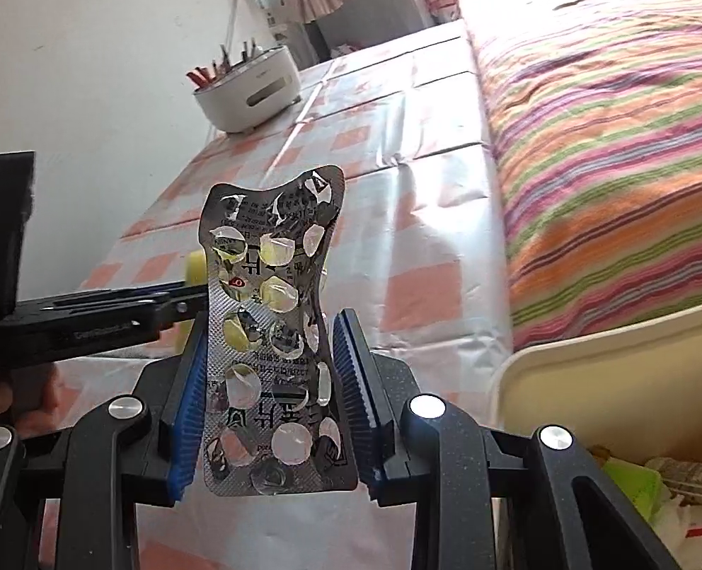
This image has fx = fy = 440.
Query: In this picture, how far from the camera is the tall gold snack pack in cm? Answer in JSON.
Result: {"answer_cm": null}
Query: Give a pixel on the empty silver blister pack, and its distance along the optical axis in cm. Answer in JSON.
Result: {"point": [274, 337], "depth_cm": 11.4}
